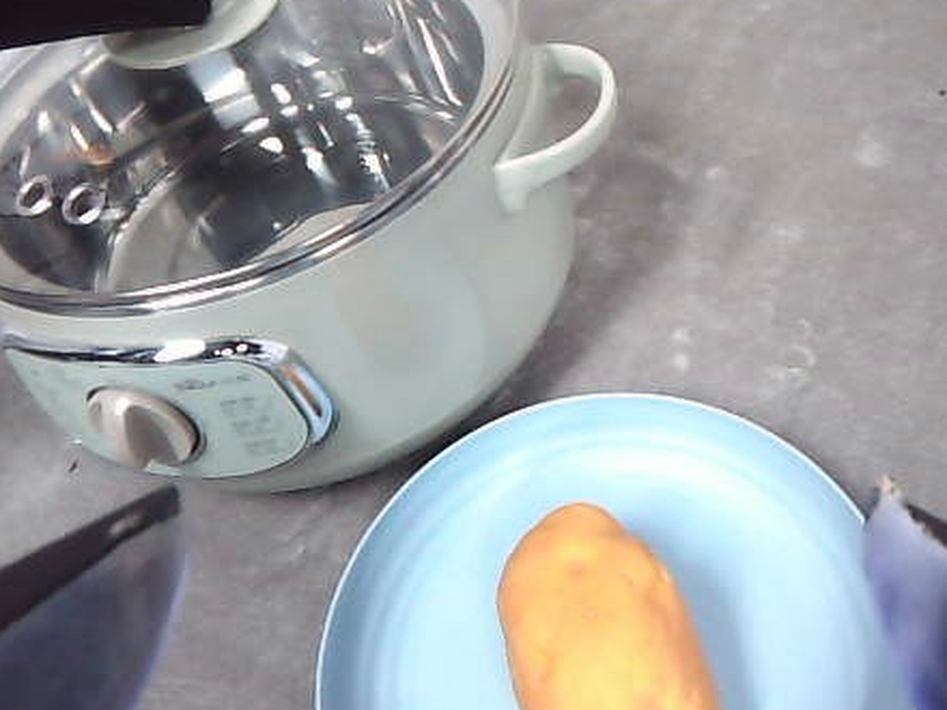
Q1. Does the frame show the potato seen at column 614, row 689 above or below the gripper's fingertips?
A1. below

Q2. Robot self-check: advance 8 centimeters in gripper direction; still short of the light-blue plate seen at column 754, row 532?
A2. yes

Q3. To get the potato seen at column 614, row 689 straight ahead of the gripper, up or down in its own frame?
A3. down

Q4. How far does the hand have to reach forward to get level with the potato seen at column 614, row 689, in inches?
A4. 4.4 inches

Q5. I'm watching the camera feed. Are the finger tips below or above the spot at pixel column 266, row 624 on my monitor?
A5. above

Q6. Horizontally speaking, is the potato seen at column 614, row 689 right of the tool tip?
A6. yes

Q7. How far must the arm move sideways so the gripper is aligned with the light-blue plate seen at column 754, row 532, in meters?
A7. right 0.085 meters

